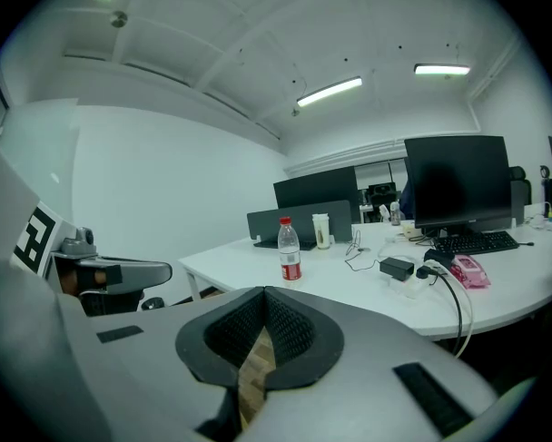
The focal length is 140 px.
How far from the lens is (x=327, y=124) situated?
297.8 cm

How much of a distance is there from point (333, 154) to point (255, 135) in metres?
1.836

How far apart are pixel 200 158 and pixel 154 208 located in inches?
36.01

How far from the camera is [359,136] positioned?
2.636 metres

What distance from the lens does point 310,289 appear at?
1.345 feet

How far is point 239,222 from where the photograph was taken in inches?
85.33

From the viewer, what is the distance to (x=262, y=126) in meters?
3.090

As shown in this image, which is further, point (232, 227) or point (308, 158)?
point (308, 158)

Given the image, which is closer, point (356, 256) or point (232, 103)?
point (356, 256)

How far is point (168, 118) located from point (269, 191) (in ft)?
7.201

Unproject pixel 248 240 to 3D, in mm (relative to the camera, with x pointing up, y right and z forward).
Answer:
(-186, -255, 1246)

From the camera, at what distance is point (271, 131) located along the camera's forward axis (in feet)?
11.123

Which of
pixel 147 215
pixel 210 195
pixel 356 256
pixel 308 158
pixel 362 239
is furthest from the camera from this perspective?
pixel 308 158

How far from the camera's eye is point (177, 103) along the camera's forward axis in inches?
52.01

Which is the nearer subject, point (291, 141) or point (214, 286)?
point (214, 286)

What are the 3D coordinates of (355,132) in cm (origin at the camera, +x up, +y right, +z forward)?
(206.0, 189.8, 267.1)

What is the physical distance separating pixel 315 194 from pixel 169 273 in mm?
946

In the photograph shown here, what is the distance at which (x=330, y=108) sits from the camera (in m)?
2.752

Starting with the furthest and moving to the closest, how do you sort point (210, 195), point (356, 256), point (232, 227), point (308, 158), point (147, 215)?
1. point (308, 158)
2. point (232, 227)
3. point (210, 195)
4. point (147, 215)
5. point (356, 256)

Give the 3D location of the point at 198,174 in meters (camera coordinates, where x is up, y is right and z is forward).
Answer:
(0.621, -1.037, 1.628)

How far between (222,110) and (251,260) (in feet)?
9.119

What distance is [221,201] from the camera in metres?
1.923

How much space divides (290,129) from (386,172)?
9.344ft
